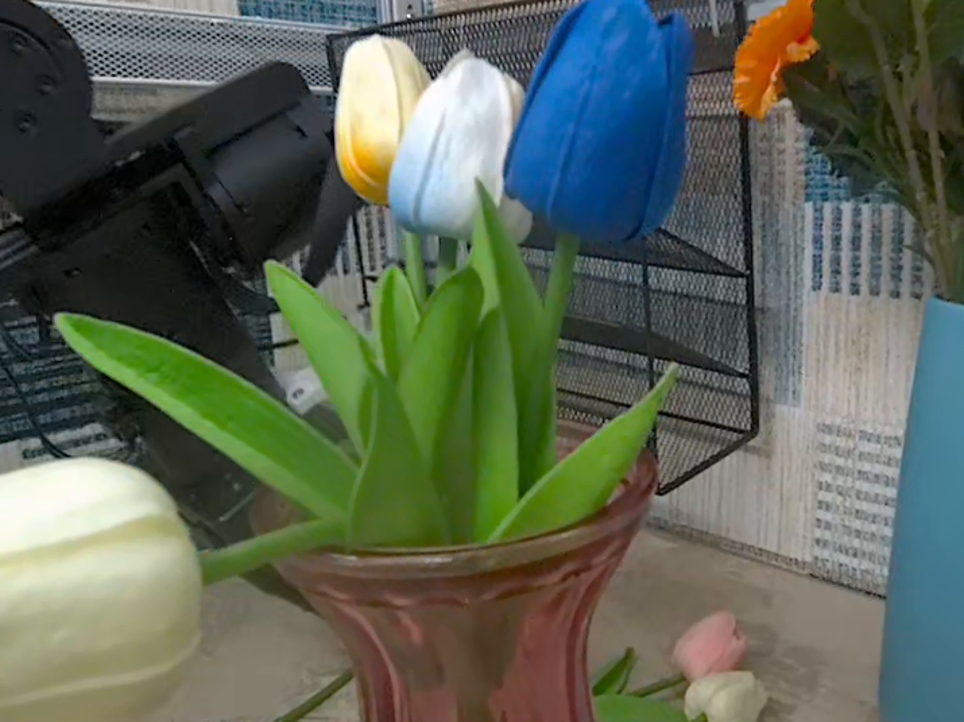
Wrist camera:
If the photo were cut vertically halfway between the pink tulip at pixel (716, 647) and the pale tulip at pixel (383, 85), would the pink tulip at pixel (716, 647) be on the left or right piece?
Right.
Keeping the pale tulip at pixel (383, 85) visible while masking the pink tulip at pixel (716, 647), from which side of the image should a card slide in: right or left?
Right.
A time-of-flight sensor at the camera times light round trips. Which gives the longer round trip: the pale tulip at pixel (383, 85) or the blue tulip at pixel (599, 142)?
The pale tulip.
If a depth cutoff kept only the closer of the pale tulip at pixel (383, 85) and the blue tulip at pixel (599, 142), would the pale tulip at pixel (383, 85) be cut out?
Yes.
